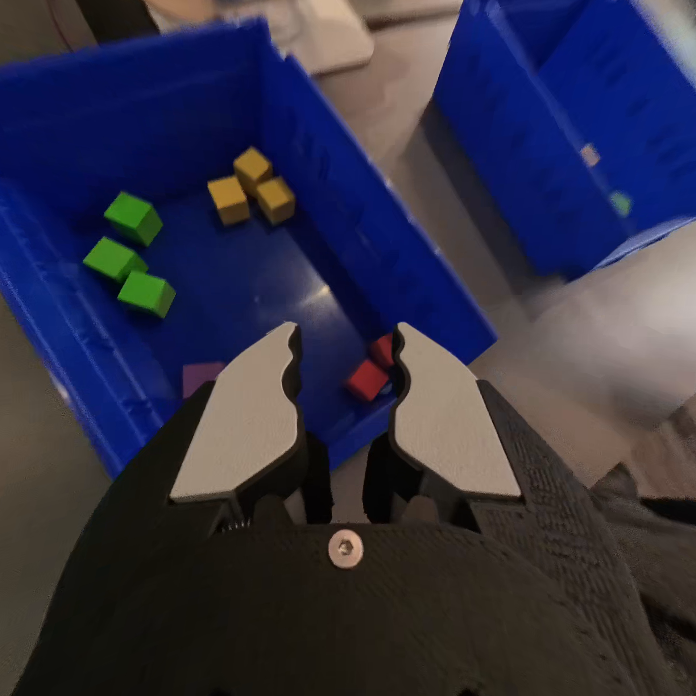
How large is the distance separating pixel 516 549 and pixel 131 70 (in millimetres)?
304

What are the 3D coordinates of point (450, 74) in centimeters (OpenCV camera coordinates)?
(11.5, -30.5, 32.6)

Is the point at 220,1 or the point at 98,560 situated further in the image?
the point at 220,1

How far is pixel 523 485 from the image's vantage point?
6.3 cm

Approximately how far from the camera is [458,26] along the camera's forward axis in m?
0.294

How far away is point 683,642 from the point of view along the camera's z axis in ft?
0.771

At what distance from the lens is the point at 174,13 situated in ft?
0.650

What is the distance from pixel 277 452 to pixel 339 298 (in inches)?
8.71

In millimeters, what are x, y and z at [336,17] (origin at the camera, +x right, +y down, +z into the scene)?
(-14, -401, 354)

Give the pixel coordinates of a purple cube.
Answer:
(199, 375)

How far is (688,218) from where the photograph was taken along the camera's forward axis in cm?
33.4

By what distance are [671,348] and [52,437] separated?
624mm

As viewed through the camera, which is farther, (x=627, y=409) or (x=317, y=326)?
(x=627, y=409)

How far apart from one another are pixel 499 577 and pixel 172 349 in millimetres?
259

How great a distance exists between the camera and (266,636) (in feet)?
0.133

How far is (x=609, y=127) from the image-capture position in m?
0.369

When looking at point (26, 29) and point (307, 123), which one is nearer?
point (307, 123)

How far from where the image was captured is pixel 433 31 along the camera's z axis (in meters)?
0.391
